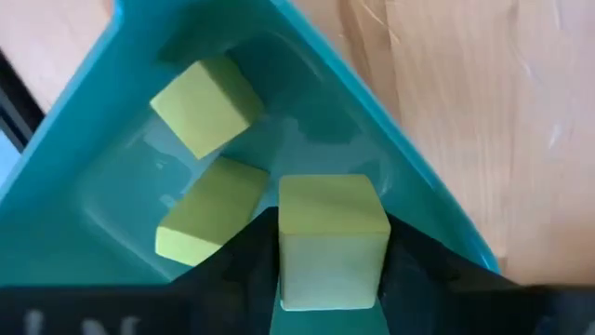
Input: gripper aperture needed for the light green block (cm)?
Output: ~2.9 cm
Input: how far away is the light green block from the camera in this shot
[cm]
Output: ~8.0 cm
Input: how long is the thing, the light green block
[cm]
Output: ~4.2 cm
